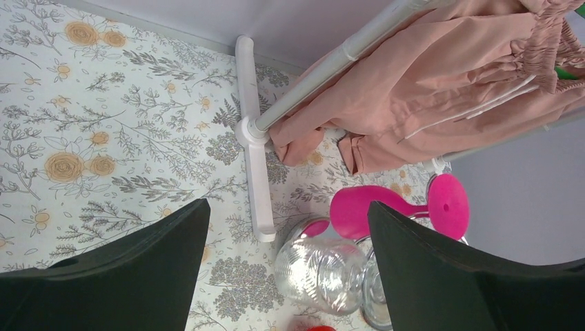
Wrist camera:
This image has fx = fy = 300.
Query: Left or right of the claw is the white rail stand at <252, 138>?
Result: Left
